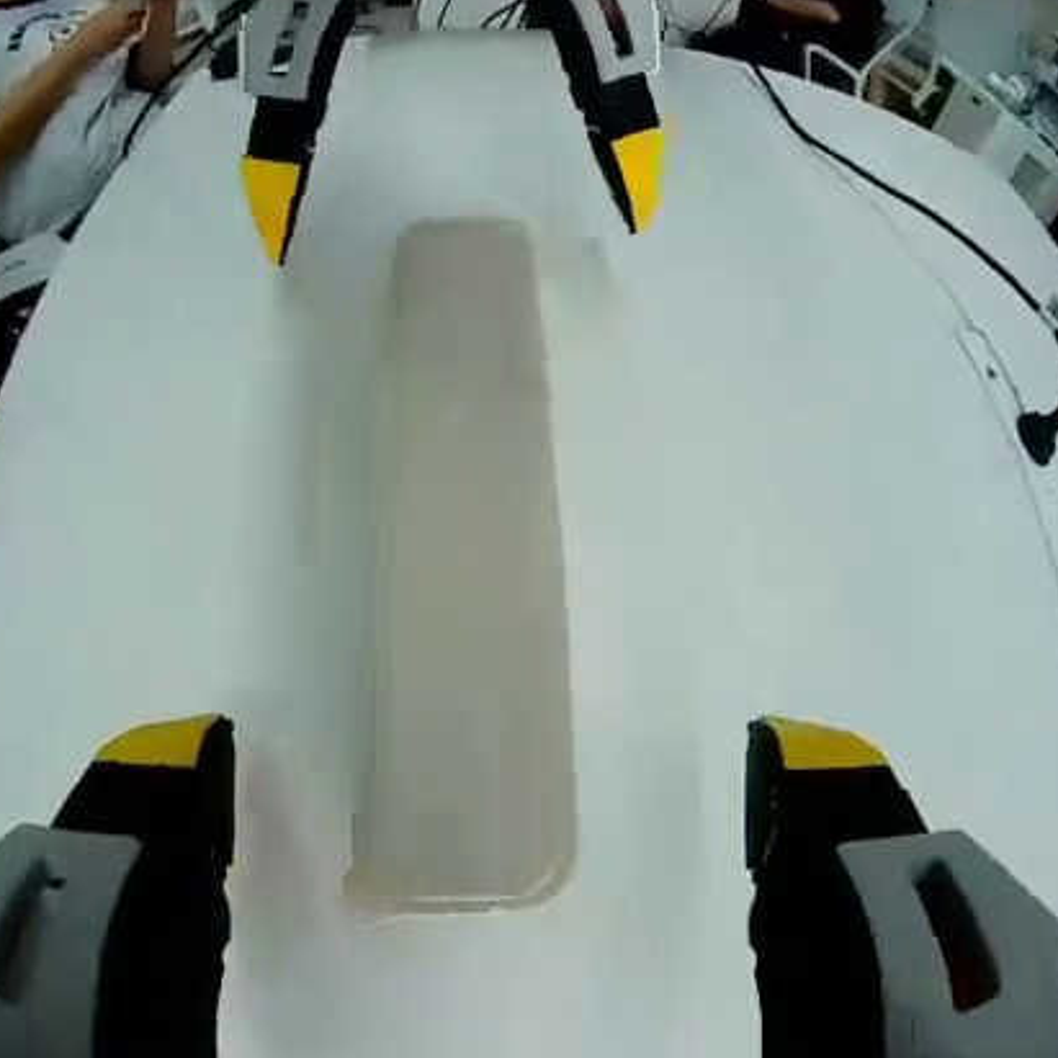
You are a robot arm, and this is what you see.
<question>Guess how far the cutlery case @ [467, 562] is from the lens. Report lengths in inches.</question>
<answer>Around 6.6 inches.</answer>
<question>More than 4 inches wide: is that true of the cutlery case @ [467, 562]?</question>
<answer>Nope.</answer>
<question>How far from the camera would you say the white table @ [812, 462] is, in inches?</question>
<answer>The camera is 7.8 inches from the white table @ [812, 462].</answer>
